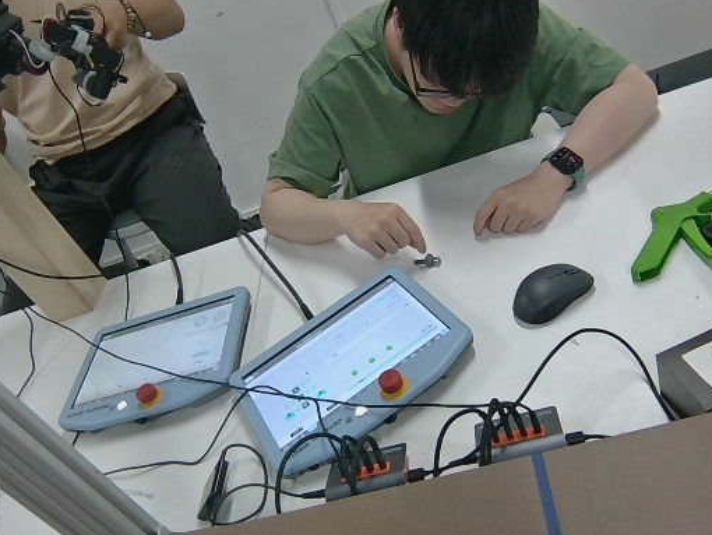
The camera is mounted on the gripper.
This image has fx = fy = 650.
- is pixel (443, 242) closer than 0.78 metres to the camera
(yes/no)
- No
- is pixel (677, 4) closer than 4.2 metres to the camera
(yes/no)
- Yes
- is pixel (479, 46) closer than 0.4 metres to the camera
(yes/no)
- No
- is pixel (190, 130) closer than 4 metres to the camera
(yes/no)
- Yes
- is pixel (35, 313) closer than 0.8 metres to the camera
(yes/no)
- No
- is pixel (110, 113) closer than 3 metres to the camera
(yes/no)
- Yes
